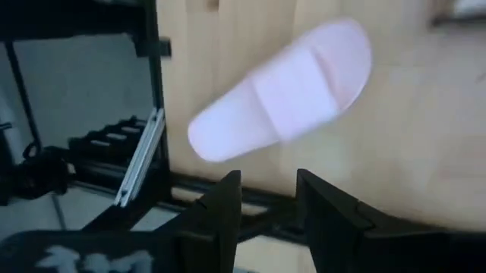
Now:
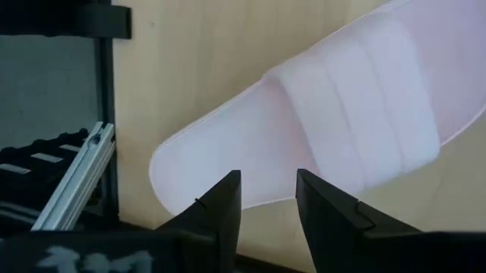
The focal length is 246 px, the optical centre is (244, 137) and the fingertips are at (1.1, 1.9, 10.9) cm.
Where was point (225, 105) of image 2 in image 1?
[226, 95]
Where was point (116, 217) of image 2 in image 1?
[168, 170]
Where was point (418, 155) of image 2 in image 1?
[323, 115]
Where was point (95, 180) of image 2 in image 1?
[156, 144]
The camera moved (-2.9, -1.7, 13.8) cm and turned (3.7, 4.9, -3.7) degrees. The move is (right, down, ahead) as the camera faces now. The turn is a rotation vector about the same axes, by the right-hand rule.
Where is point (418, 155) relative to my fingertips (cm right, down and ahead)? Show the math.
In image 1: (323, 115)
Lens distortion: small
With the camera's turn undone = (323, 115) rotated by (-3.7, -4.9, 3.7) degrees = (301, 136)
Shift in x = 301 - 418 = -117 px
Pixels from centre = 301 - 244 = 57 px
Depth = (focal length × move right - pixels from centre × move ahead) / shift = (246 × (-2.9) - 57 × 13.8) / (-117) = (-713.4 - 786.6) / (-117) = -1500 / (-117) = 12.8 cm
Right of the camera ≈ 9.2 cm
Down from the camera ≈ 0.9 cm
From the fingertips = (right, down, depth) - fingertips = (9.2, 0.9, 12.8) - (1.1, 1.9, 10.9) = (8.1, -1.0, 1.9) cm
Would the fingertips close on that exact spot? no
